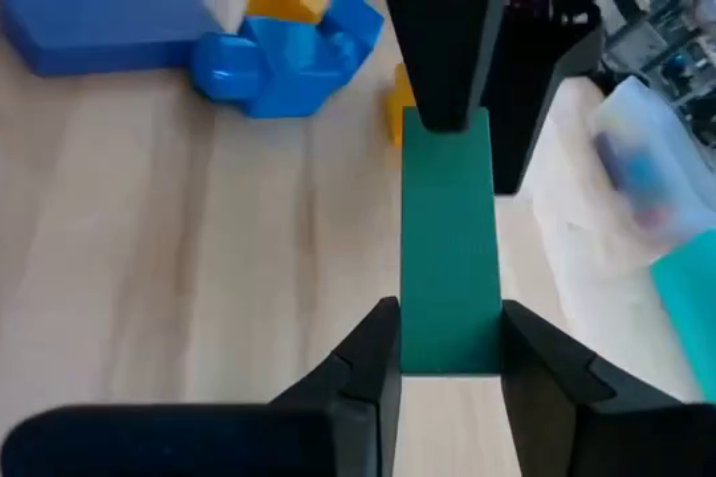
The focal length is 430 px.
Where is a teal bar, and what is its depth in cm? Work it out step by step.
Pixel: (451, 304)
Opposite edges: (402, 241), (495, 241)
Apparent size = 495 − 402 = 93 px
Physical size ≈ 2.3 cm
Distance = focal length × physical size ÷ apparent size = 430 × 2.3 ÷ 93 = 10.6 cm
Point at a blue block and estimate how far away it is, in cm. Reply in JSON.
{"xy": [77, 37], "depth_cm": 14.7}
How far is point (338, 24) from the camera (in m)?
0.227
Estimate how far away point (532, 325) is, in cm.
8.9
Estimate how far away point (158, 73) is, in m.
0.180
